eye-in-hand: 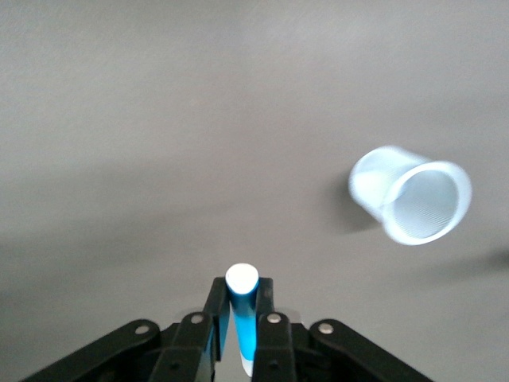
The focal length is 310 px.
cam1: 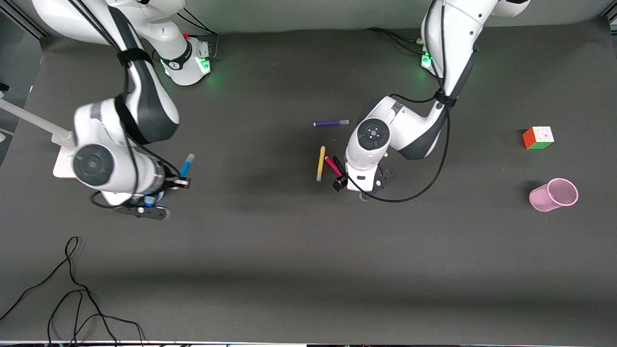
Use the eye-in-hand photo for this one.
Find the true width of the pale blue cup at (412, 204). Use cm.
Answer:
about 9.3cm
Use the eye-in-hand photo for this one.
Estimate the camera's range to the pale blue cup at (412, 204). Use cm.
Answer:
about 38.4cm
